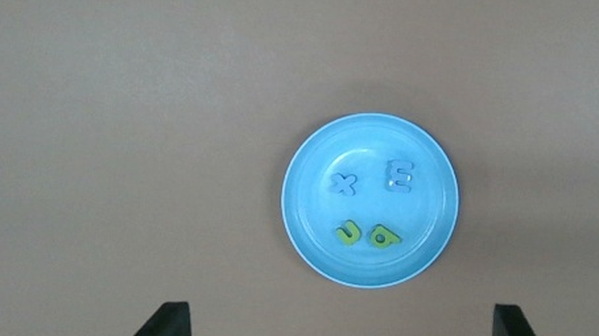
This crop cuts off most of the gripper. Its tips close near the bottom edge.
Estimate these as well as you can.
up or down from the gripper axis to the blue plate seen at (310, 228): Down
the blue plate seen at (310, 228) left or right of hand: Left
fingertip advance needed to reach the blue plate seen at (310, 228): 42.4 cm
